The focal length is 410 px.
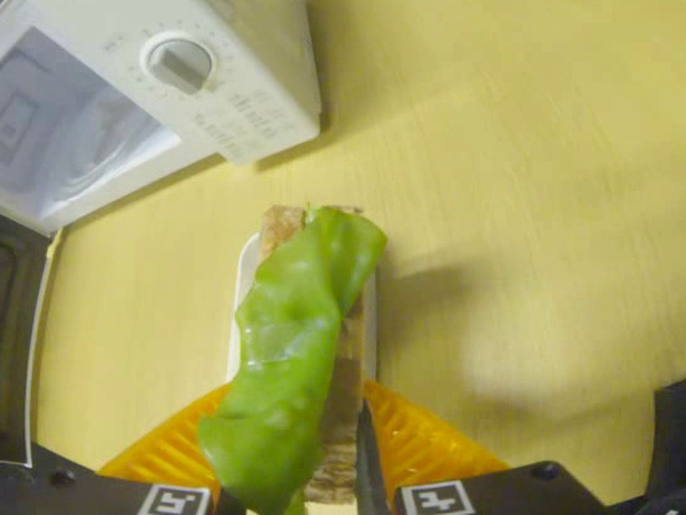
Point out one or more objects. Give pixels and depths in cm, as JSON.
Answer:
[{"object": "microwave oven", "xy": [171, 56], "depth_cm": 20.2}, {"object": "yellow table", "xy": [617, 137], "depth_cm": 20.2}, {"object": "food", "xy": [294, 349], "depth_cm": 11.0}]

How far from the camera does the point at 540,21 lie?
0.257 m

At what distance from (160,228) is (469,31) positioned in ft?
1.184

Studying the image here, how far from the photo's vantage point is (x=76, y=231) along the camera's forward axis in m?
0.444

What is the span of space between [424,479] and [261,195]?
0.276m

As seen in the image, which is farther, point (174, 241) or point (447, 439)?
point (174, 241)

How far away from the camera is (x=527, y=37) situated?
25.9 centimetres

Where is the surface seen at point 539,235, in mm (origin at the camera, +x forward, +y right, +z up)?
(209, 113, 12)

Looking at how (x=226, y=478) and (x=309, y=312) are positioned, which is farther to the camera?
(x=309, y=312)

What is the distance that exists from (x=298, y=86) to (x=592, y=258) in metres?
0.245

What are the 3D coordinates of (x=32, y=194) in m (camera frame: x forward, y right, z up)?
(0.337, -0.341, 0.072)

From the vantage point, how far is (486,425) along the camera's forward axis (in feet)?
0.594

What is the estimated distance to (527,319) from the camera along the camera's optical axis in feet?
0.640

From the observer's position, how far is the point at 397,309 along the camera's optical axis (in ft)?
0.754

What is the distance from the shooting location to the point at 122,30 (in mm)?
174

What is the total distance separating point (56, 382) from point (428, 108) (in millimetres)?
499

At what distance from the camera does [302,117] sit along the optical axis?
28.4 centimetres

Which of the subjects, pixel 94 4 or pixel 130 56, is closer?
pixel 94 4
